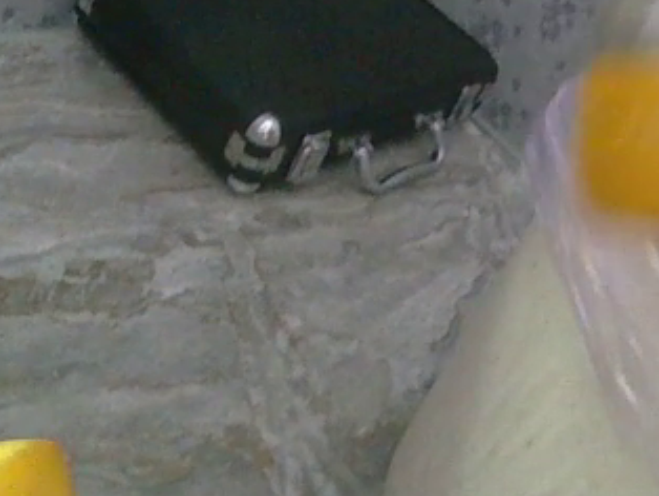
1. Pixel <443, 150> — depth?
Depth: 0.682 metres.
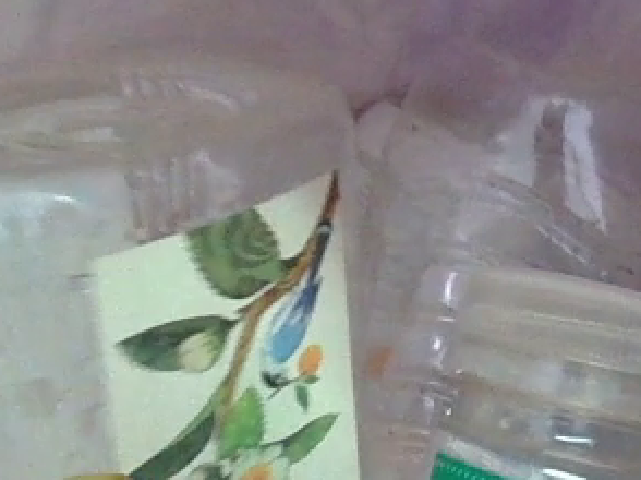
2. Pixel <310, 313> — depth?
Depth: 0.120 metres.
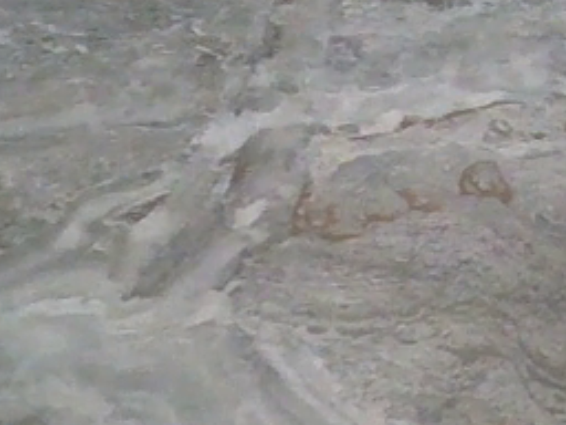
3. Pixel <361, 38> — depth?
Depth: 0.277 metres.
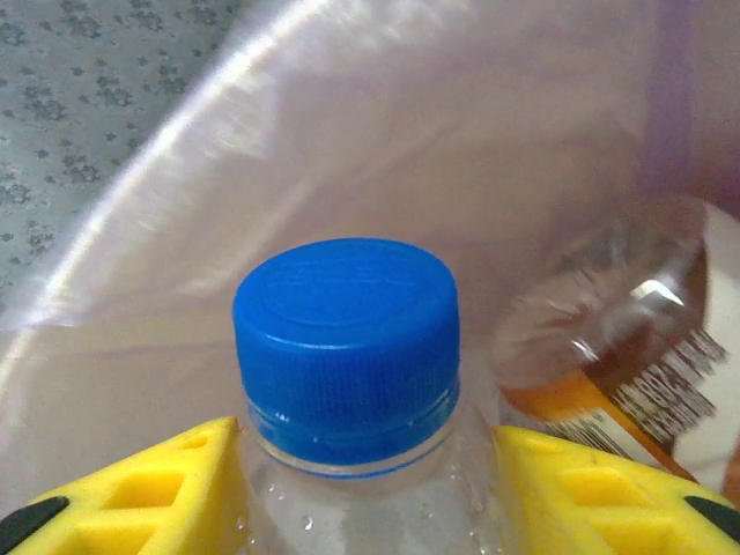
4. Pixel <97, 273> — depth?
Depth: 0.093 metres.
